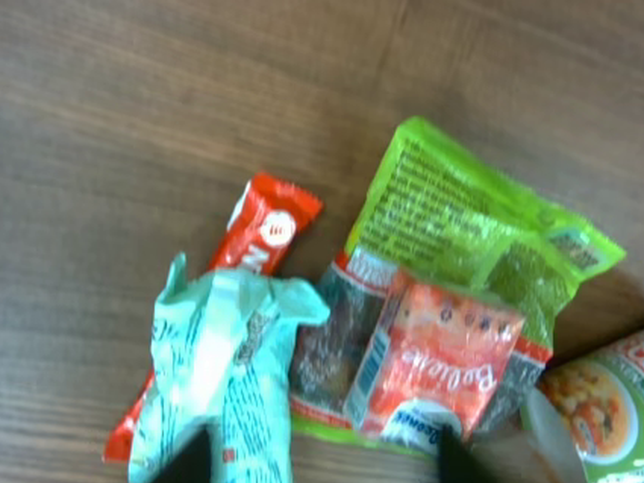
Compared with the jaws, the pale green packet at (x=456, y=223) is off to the right.
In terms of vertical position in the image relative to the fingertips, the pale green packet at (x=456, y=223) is further up.
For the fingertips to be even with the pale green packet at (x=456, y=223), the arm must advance 12.8 cm.
